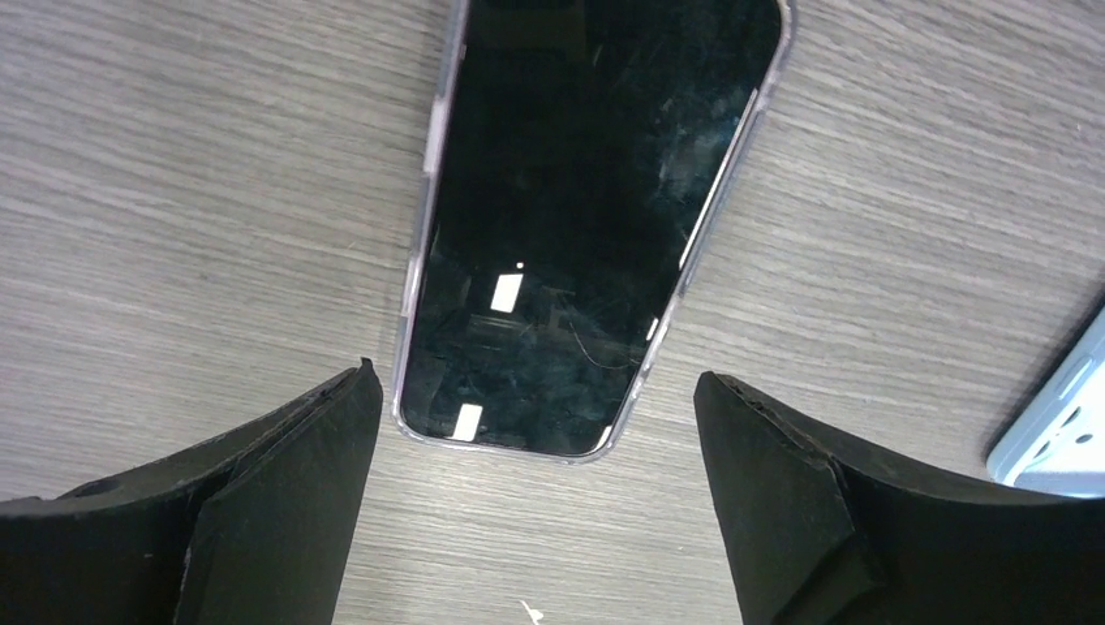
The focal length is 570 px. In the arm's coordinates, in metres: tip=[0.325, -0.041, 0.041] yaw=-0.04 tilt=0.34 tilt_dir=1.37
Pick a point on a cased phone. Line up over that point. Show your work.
Cased phone: pixel (600, 100)
Spot straight below the gripper: (537, 343)
Offset right in the image: about 0.015 m
Offset up in the image: about 0.069 m
Image right, in the arm's axes = (cos(yaw), sin(yaw)) = (cos(-0.04), sin(-0.04)) = (0.999, -0.040)
Image up, in the arm's axes = (-sin(yaw), cos(yaw)) = (0.040, 0.999)
Move = offset right * image right + offset up * image up = 0.015 * (0.999, -0.040) + 0.069 * (0.040, 0.999) = (0.018, 0.068) m
New position = tip + move = (0.325, -0.041) + (0.018, 0.068) = (0.343, 0.027) m
Length of the move = sqrt(0.018^2 + 0.068^2) = 0.070 m
Lined up before moving (within 0.02 m)? 0.070 >= 0.02, so no
